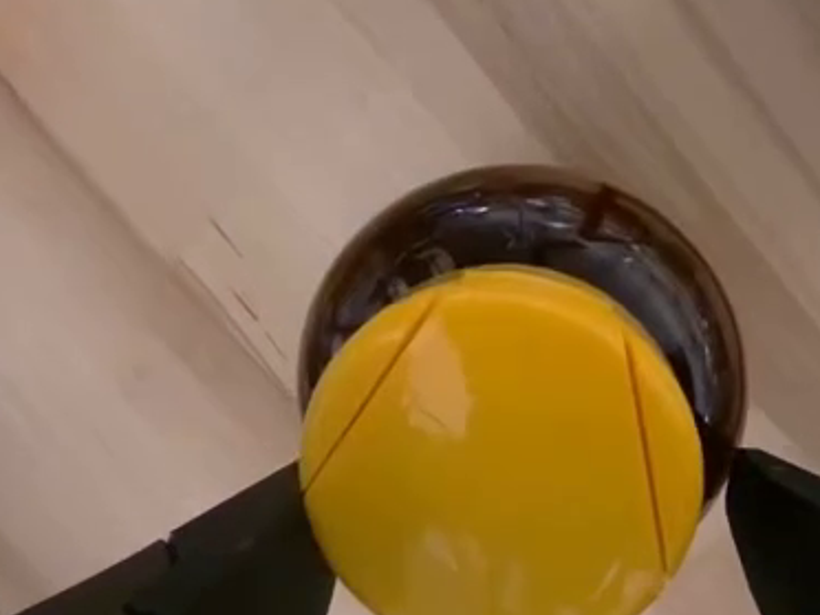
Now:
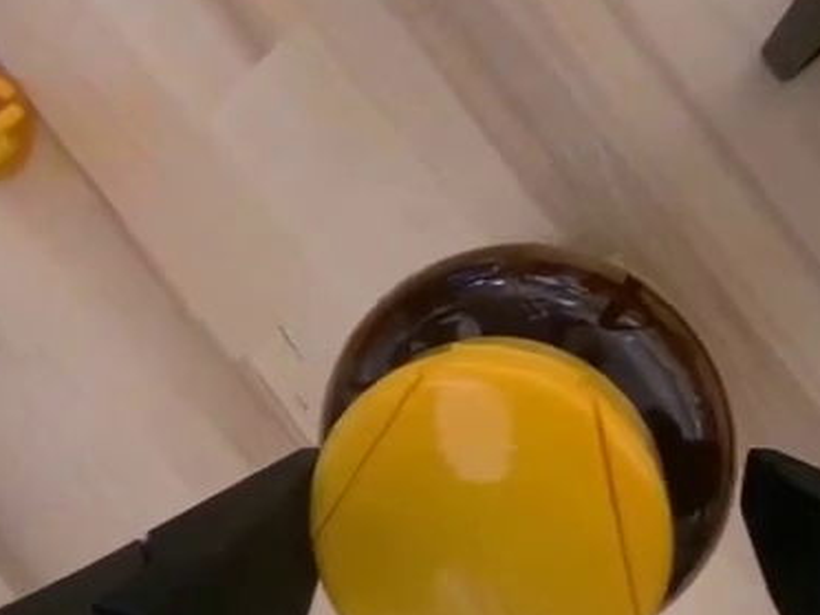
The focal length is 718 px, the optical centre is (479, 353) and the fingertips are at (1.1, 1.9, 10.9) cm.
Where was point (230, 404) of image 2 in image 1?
[165, 307]
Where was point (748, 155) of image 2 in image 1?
[719, 22]
